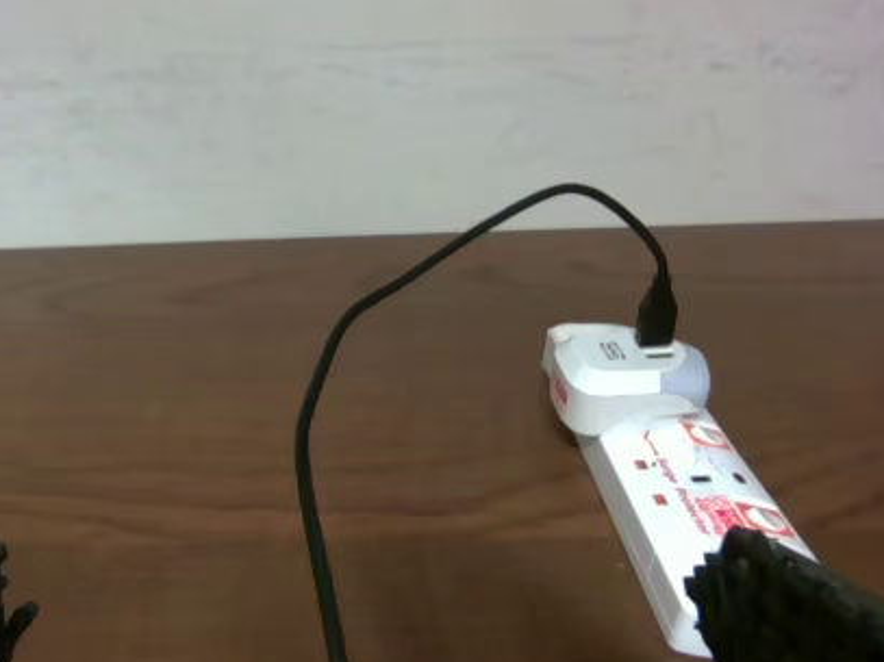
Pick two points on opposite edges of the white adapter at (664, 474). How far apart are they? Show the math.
True size ≈ 6.4 cm
Edges: (606, 504), (728, 443)
Apparent size = √((728 - 606)² + (504 - 443)²) = 136 px
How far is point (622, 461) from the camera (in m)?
0.32
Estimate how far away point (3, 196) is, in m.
0.60
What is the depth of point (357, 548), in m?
0.31
